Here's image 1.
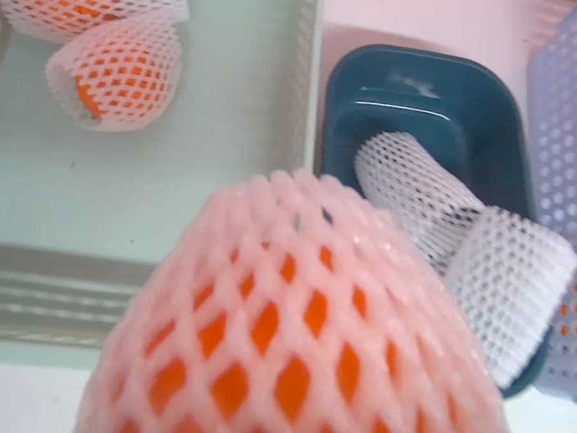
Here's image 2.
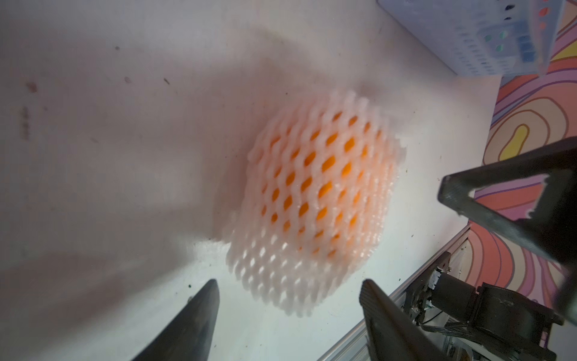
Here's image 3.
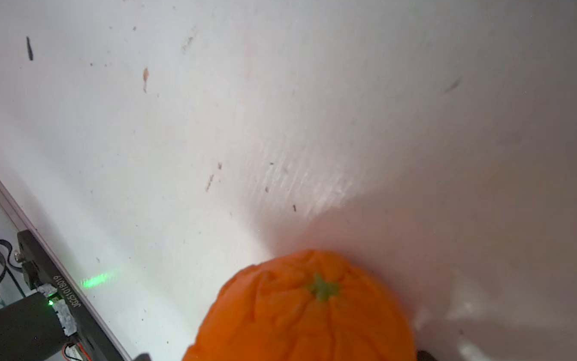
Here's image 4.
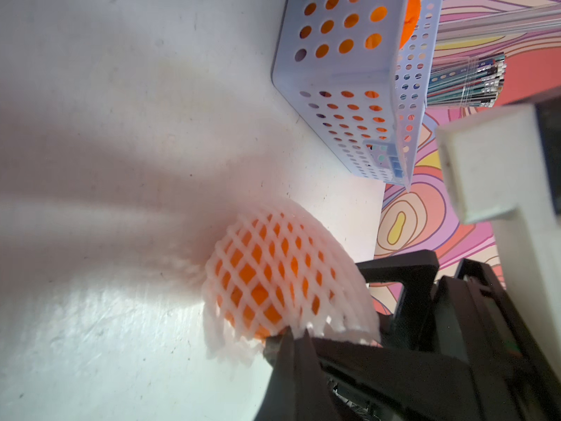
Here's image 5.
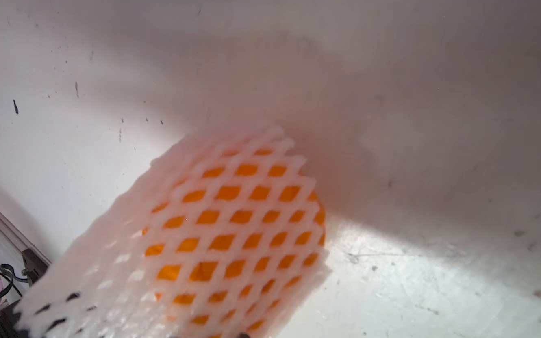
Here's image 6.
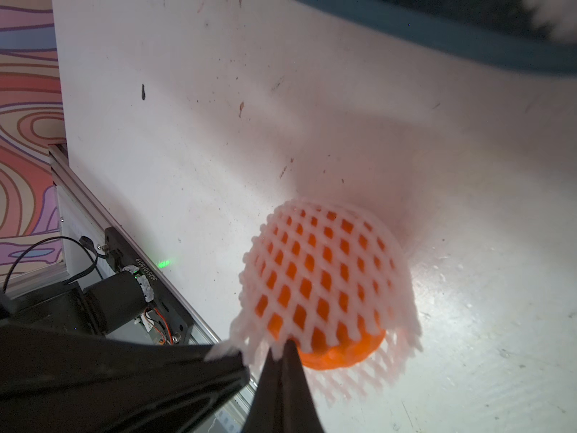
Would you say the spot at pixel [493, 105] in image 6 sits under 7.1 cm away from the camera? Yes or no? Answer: no
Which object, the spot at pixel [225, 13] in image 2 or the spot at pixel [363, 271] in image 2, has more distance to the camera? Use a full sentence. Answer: Checking the spot at pixel [225, 13] in image 2 against the spot at pixel [363, 271] in image 2, the farther from the camera turns out to be the spot at pixel [363, 271] in image 2.
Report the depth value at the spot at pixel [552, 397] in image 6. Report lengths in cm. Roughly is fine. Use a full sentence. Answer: Along the camera's viewing axis, the spot at pixel [552, 397] in image 6 is 13 cm out.
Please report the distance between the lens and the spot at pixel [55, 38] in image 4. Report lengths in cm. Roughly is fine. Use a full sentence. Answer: The distance between the lens and the spot at pixel [55, 38] in image 4 is 7 cm.
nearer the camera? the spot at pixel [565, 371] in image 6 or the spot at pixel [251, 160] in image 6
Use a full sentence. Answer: From the camera's viewpoint, the closer of the spot at pixel [565, 371] in image 6 and the spot at pixel [251, 160] in image 6 is the spot at pixel [565, 371] in image 6.
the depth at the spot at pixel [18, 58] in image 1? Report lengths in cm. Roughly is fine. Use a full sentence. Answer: The camera is separated from the spot at pixel [18, 58] in image 1 by 35 cm.
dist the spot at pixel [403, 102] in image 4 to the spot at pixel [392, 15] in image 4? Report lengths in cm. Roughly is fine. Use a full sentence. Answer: The spot at pixel [403, 102] in image 4 and the spot at pixel [392, 15] in image 4 sit about 26 cm from each other.
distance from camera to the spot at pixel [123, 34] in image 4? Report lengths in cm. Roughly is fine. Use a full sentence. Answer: The z-distance from the camera to the spot at pixel [123, 34] in image 4 is 9 cm.
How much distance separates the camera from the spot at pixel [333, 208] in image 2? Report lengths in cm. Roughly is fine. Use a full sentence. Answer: In camera coordinates, the spot at pixel [333, 208] in image 2 has a depth of 8 cm.
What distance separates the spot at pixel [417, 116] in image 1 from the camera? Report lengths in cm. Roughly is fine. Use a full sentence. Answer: By my estimate, the spot at pixel [417, 116] in image 1 is 39 cm from the camera.
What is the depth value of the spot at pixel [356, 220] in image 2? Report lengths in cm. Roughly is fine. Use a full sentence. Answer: Relative to the camera, the spot at pixel [356, 220] in image 2 sits at a depth of 9 cm.
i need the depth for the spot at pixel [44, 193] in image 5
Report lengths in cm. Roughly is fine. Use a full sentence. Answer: The image puts the spot at pixel [44, 193] in image 5 at a depth of 27 cm.
